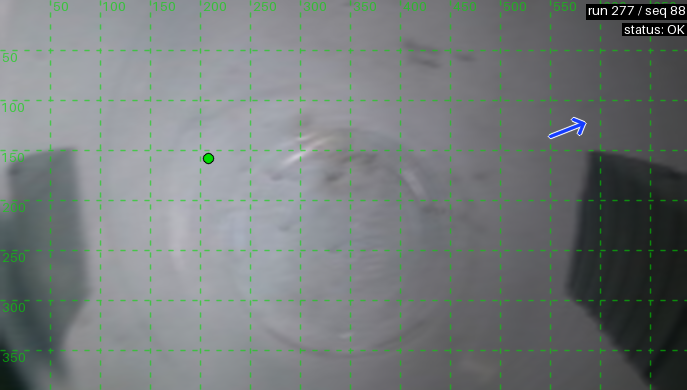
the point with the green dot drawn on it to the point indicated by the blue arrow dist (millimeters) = 84
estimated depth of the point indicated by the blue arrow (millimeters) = 147
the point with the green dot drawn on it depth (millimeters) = 138
